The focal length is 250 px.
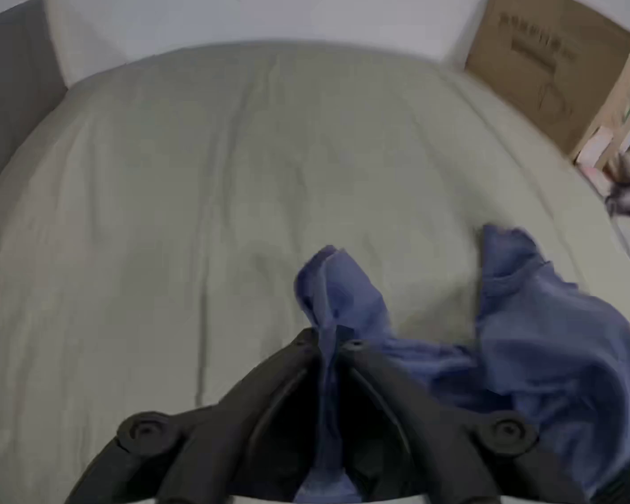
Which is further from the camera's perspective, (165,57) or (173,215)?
(165,57)

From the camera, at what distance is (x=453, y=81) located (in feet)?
1.890

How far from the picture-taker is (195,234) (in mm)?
212

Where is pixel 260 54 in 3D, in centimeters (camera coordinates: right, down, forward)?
(-14.2, -48.2, 48.8)

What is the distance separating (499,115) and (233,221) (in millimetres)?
724

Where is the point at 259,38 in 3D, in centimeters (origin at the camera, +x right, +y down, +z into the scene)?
(-18.0, -64.4, 57.5)

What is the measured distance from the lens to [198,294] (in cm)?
18.5

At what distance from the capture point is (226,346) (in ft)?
0.553

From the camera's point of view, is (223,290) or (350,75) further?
(350,75)

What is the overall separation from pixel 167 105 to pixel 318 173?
30.1 centimetres

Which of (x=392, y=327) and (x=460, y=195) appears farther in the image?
(x=460, y=195)

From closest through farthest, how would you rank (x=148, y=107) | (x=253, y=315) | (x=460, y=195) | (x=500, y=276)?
(x=253, y=315) < (x=500, y=276) < (x=460, y=195) < (x=148, y=107)

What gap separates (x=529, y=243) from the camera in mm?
219

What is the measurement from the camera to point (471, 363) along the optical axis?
173mm

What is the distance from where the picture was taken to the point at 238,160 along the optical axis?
0.875 ft

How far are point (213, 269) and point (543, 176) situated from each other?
59.9 centimetres

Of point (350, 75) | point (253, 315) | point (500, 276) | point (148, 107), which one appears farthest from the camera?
point (350, 75)

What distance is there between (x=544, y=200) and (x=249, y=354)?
1.624ft

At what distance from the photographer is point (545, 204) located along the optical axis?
1.010ft

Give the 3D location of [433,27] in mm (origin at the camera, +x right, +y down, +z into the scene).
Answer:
(427, -807, 600)

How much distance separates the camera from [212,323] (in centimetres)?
17.5

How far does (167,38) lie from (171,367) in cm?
85.9

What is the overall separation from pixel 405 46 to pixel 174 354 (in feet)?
3.439
